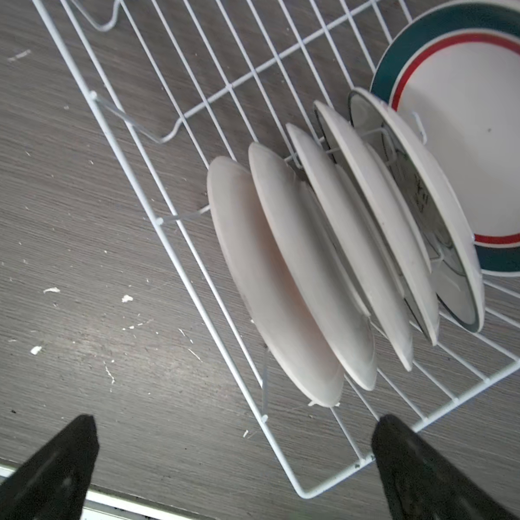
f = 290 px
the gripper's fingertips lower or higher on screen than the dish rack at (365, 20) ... lower
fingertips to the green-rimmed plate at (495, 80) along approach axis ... 14.4 centimetres
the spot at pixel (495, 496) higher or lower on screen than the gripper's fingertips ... lower
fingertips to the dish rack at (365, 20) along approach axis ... 28.9 centimetres
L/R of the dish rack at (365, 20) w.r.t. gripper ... right
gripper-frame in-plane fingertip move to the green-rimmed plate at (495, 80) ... right 15.4 centimetres and up 10.2 centimetres
